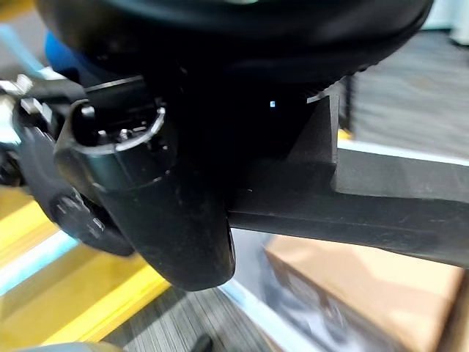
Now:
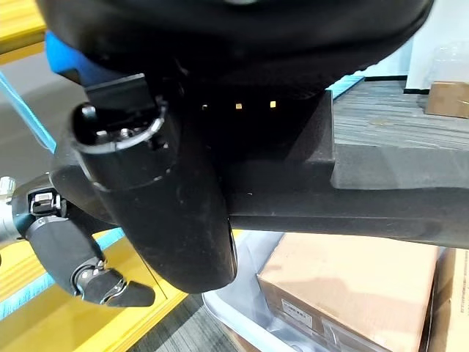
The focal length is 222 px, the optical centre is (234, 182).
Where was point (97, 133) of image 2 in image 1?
on the gripper
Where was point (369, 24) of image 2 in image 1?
on the gripper
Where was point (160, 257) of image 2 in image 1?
on the gripper
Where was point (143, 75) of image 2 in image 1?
on the gripper
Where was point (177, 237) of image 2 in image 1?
on the gripper
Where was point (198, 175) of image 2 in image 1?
on the gripper
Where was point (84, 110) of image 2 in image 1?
on the gripper
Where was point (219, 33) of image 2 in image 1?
on the gripper
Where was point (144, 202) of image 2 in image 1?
on the gripper
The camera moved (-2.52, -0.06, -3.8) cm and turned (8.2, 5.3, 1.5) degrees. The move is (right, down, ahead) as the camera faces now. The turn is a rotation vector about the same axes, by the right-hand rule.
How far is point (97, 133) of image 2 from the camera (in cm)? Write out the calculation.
In image 1: it moves with the camera, so can't triangulate
Estimated depth ≈ 5.7 cm
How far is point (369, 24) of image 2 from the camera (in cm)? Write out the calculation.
In image 1: it moves with the camera, so can't triangulate
Estimated depth ≈ 4.3 cm
